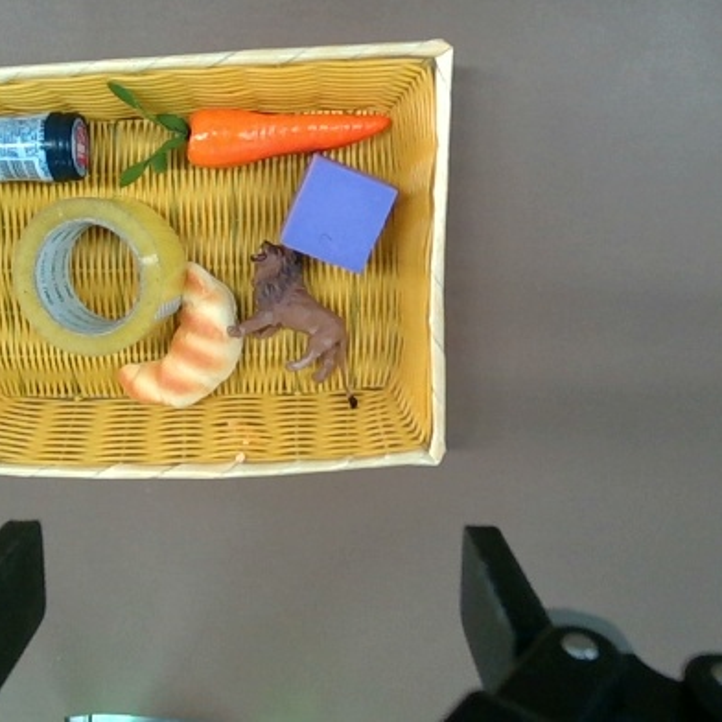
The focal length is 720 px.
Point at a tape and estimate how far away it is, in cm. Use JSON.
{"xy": [161, 266], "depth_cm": 48.7}
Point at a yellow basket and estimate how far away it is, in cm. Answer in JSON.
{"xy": [157, 67], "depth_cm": 45.5}
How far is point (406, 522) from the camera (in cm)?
59.0
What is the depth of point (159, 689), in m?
0.633
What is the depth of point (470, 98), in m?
0.516
